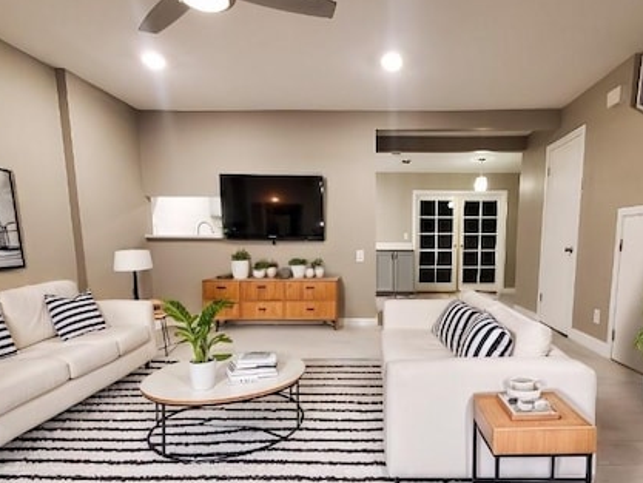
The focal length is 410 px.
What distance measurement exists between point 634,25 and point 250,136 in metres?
3.77

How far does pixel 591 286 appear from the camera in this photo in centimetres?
388

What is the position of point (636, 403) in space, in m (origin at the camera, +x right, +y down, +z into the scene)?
(2.14, 1.10, 2.55)

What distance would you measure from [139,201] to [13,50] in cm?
189

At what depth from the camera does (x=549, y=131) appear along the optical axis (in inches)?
199

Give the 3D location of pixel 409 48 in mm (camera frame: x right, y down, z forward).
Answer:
(699, -1476, 3341)

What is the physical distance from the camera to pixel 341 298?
5073mm

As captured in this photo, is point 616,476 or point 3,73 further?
point 3,73

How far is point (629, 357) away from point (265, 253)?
3.91m

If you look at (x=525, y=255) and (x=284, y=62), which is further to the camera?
(x=525, y=255)

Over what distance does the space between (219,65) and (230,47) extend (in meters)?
0.40

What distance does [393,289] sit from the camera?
7.65 metres

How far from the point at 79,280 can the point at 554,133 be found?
17.8 feet

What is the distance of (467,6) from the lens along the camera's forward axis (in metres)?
2.75

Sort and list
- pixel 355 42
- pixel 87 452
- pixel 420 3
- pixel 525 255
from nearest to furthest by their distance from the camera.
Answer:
pixel 87 452
pixel 420 3
pixel 355 42
pixel 525 255

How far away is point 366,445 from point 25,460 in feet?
5.83

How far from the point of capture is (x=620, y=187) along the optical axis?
138 inches

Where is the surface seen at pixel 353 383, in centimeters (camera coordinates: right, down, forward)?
(26, 111, 308)

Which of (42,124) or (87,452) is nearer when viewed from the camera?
(87,452)

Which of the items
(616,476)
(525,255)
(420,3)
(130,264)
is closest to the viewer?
(616,476)

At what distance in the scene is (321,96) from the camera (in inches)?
179

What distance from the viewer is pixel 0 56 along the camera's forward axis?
3.45 metres

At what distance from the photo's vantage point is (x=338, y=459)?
2009mm
